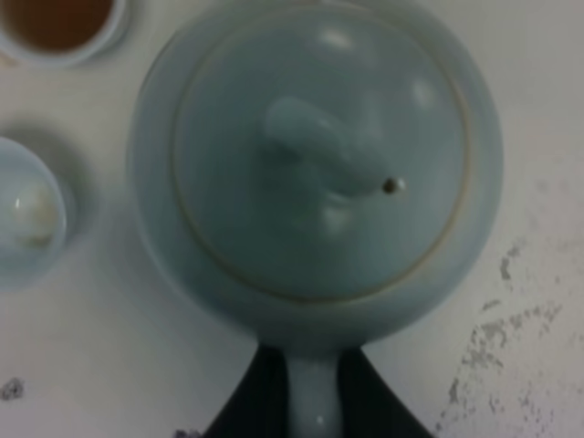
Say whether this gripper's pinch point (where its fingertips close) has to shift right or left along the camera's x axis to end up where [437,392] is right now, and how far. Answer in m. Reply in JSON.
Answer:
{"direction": "right", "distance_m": 0.056}

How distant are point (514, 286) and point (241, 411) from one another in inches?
6.68

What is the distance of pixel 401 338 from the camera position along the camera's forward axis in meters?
0.235

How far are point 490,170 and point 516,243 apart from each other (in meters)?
0.032

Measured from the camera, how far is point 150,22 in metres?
0.229

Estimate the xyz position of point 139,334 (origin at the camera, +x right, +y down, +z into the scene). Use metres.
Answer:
(-0.070, 0.049, 0.246)

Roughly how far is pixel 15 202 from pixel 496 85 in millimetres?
205

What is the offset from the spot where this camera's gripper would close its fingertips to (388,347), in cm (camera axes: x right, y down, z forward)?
(3.5, 2.3, 11.2)

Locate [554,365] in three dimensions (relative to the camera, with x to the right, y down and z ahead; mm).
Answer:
(107, 59, 232)

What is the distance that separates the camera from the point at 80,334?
0.248 metres

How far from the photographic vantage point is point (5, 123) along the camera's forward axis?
240 millimetres

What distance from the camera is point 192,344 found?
0.801 feet

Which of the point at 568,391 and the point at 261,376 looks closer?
the point at 261,376

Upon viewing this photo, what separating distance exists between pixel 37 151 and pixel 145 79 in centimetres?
5.8

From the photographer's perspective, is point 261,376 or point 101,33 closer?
point 261,376

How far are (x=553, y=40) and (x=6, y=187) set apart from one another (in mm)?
230

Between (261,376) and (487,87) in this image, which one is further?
(487,87)

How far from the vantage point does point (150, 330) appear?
9.65 inches

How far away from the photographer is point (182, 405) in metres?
0.247

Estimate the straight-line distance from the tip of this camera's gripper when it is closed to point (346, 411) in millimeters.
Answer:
28

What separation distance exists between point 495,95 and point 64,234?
0.180 metres

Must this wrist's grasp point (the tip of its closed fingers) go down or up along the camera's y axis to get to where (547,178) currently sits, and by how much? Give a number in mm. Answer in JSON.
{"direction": "up", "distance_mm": 48}

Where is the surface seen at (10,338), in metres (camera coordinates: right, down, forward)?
(-0.128, 0.052, 0.250)

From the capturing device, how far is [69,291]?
246 millimetres

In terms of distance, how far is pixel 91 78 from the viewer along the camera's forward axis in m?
0.235
